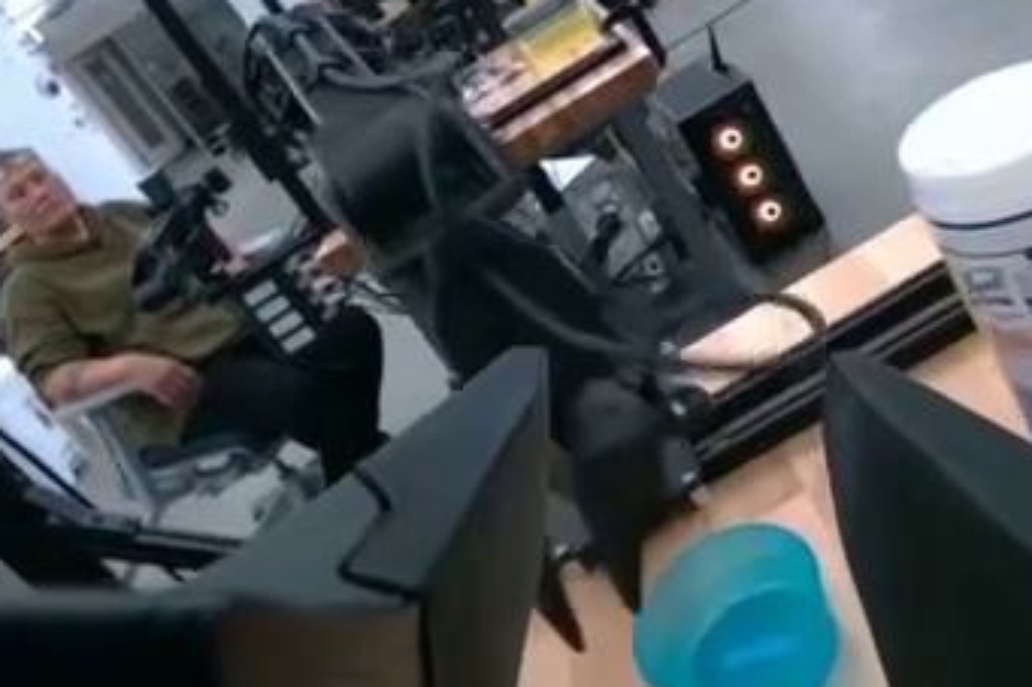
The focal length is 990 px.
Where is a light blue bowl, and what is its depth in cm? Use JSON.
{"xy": [733, 624], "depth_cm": 53.0}
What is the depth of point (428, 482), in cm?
7.3
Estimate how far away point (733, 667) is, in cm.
52.6
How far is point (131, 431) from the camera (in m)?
2.404
